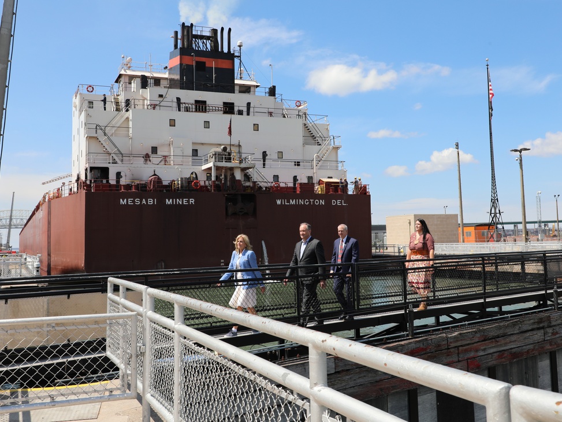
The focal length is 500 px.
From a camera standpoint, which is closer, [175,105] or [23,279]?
[23,279]

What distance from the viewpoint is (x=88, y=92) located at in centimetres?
2844

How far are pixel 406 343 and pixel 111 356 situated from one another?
4.02m

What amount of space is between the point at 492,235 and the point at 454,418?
37.2 meters

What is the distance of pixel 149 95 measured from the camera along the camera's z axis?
2568 cm

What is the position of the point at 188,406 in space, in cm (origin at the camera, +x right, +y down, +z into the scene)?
(-62, 130, 332)

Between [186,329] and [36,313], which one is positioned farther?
[36,313]

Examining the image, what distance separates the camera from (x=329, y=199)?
22.8m

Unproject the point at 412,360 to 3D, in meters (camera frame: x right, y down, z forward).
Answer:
(0.39, 0.44, 1.48)

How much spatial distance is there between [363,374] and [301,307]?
1.21 meters

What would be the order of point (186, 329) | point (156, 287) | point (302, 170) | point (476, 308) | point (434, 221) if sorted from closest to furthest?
point (186, 329) < point (156, 287) < point (476, 308) < point (302, 170) < point (434, 221)

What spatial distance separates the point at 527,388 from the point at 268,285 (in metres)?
6.15

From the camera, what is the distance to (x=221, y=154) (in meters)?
23.0

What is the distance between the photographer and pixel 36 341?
8.87m

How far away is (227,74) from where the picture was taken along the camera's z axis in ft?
97.6

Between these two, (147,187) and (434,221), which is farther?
(434,221)

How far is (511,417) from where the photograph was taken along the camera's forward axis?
48.4 inches

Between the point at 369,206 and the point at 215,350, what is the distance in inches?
850

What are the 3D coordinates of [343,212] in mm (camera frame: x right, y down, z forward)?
(2903, 66, 22993)

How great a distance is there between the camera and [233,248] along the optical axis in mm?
21025

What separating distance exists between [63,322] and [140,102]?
2414 cm

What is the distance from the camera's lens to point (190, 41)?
29672mm

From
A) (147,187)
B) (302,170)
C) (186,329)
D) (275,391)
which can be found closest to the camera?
(275,391)
